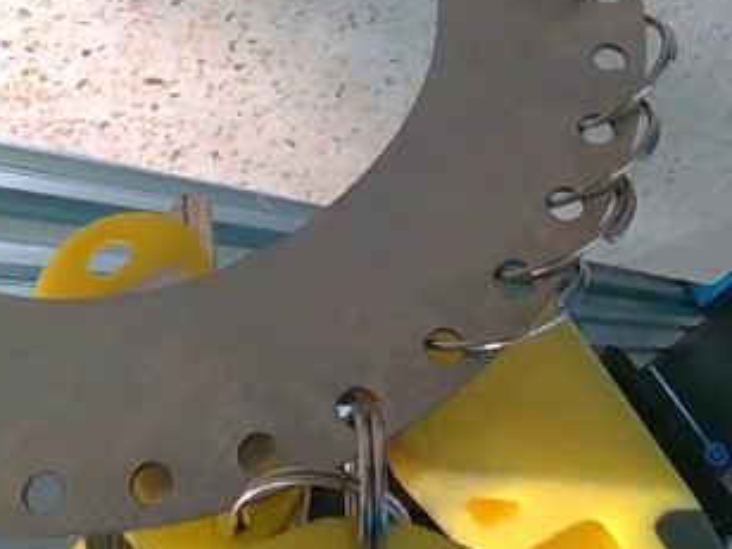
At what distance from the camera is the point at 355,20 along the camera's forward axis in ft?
0.86

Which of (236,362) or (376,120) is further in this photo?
(376,120)

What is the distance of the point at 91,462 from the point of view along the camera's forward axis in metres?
0.11

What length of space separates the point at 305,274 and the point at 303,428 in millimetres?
19

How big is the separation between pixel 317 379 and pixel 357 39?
0.18m

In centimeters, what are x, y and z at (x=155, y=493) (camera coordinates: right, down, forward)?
(-2.4, 2.5, 10.6)

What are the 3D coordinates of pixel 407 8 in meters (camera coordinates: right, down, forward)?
(0.012, -0.078, 0.269)

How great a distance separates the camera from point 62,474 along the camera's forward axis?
10.5cm

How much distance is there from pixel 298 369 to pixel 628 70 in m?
0.06

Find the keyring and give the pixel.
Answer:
(495, 41)

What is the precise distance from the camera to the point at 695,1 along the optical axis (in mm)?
343

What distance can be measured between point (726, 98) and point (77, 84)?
0.31 m

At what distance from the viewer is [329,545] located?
0.08m

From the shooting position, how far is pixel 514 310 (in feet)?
0.36

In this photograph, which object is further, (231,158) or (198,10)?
(231,158)

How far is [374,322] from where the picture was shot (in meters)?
0.11

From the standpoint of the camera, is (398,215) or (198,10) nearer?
(398,215)

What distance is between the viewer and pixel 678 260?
59.1cm
